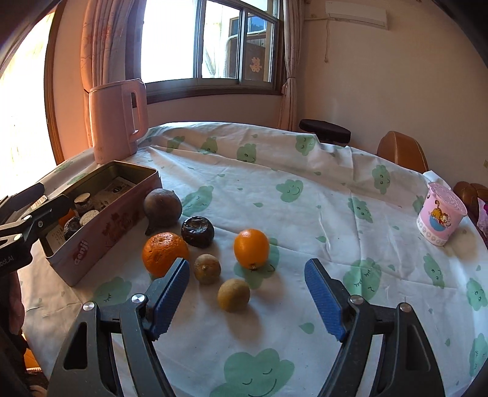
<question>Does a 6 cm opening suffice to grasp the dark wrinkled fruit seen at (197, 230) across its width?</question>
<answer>Yep</answer>
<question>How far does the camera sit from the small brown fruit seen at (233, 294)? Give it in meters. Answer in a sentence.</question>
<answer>Measured from the camera, the small brown fruit seen at (233, 294) is 0.136 m away.</answer>
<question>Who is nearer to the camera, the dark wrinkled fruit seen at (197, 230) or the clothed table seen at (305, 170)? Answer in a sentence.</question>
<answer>Of the dark wrinkled fruit seen at (197, 230) and the clothed table seen at (305, 170), the camera is closer to the dark wrinkled fruit.</answer>
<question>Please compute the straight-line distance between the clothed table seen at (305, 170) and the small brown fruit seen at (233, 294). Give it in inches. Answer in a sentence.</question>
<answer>As the crow flies, the clothed table seen at (305, 170) to the small brown fruit seen at (233, 294) is 11.0 in.</answer>
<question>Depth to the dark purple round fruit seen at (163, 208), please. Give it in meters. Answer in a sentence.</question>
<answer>The z-distance from the camera to the dark purple round fruit seen at (163, 208) is 0.199 m.</answer>
